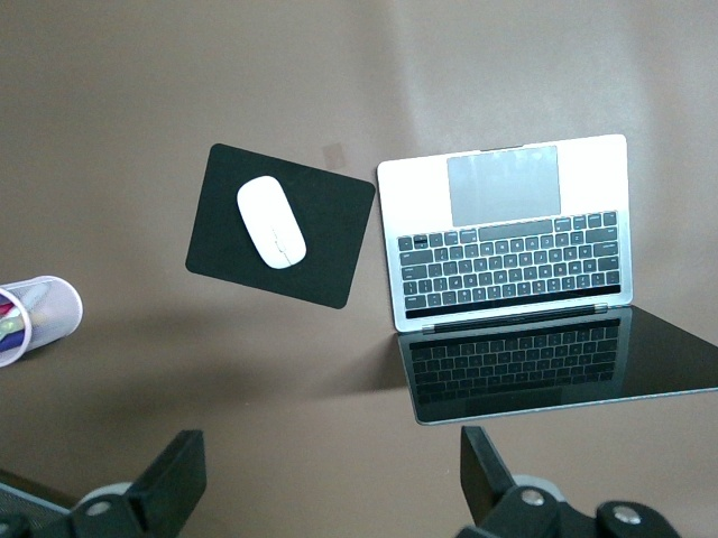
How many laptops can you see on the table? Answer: There is one laptop on the table.
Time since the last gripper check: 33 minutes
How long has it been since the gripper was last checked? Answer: It has been 33 minutes since the last gripper check.
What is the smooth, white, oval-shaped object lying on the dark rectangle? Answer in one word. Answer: Mouse
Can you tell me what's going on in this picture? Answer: A robot's gripper hangs over a brownish table holding an open silver laptop, a white mouse on a black mousepad, and a light-coloured cup with pens or markers in it.
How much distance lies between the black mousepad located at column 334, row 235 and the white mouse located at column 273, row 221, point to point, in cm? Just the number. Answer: 7.7
